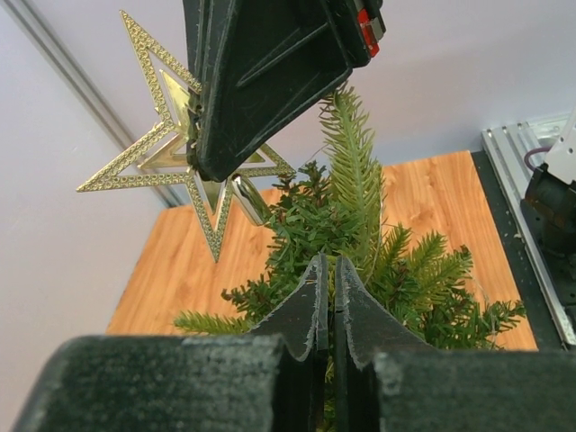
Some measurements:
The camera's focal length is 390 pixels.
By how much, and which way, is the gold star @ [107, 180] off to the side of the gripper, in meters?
0.074 meters to the left.
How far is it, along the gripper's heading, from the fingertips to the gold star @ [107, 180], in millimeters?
10 millimeters.
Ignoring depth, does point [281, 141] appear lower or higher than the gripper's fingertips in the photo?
Higher.
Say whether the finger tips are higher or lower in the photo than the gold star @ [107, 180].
Lower.
